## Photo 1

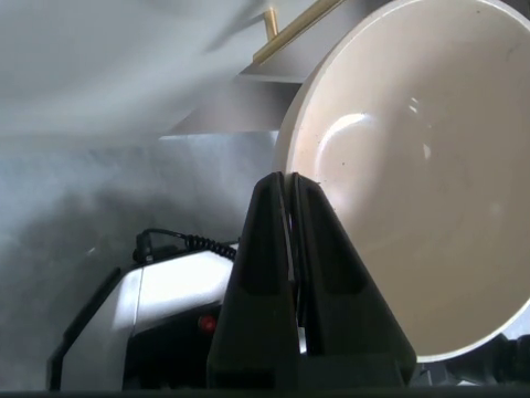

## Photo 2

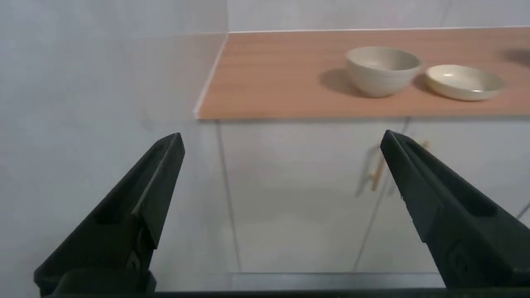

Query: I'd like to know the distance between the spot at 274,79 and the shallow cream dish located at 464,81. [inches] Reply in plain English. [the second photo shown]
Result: My estimate is 17.1 inches.
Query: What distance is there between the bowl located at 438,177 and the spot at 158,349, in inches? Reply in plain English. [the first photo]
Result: About 19.7 inches apart.
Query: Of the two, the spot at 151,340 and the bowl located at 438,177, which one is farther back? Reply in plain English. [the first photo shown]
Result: The spot at 151,340, by depth.
